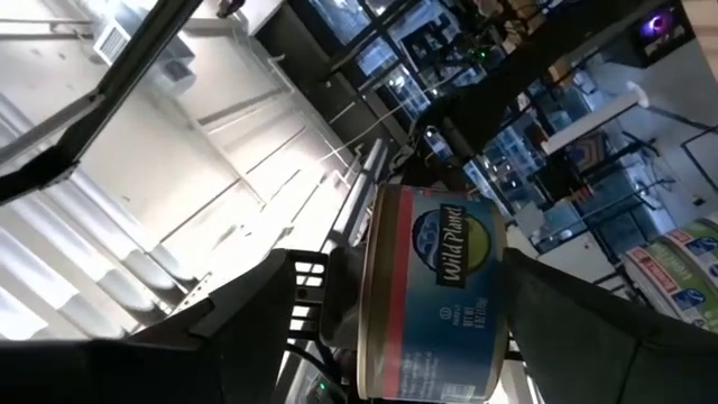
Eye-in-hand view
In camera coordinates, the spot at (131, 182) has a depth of 7.5 ft.
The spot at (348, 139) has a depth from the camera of 14.2 ft.
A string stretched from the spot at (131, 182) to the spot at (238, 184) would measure 2.7 ft.
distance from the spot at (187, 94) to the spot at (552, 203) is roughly 12.4 ft
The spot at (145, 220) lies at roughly 7.3 ft from the camera.
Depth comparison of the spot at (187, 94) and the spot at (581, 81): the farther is the spot at (581, 81).
